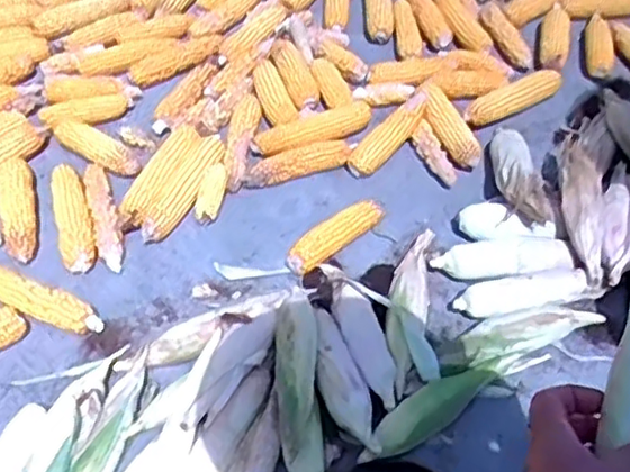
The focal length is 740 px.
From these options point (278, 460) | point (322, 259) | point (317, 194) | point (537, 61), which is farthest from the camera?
point (537, 61)

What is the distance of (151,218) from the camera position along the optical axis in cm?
113.4

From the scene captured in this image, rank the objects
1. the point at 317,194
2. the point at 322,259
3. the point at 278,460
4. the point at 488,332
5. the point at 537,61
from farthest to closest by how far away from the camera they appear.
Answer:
1. the point at 537,61
2. the point at 317,194
3. the point at 322,259
4. the point at 488,332
5. the point at 278,460

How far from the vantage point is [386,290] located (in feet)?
3.360

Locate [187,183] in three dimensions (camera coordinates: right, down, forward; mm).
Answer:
(-194, -79, 1134)

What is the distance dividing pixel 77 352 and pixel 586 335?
2.313 feet

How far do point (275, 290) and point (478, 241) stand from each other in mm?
313

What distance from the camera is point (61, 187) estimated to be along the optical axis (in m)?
1.183

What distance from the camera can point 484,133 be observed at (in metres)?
1.262

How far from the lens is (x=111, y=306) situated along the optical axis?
107.8cm

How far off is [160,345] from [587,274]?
0.603 metres

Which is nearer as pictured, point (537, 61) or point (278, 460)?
point (278, 460)

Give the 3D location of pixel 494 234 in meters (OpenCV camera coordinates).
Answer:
(0.268, -0.002, 1.097)

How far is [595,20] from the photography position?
1.484m

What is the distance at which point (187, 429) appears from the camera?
0.870m

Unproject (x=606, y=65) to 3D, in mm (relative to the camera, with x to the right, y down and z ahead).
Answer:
(547, -319, 1366)

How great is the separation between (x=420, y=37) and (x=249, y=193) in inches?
18.36

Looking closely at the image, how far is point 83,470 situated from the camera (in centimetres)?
86.7

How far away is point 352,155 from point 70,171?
450 mm

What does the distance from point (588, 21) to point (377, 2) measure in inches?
16.72

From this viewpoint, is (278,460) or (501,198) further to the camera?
(501,198)

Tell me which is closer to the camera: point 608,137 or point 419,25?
point 608,137

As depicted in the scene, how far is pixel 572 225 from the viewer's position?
1056 millimetres
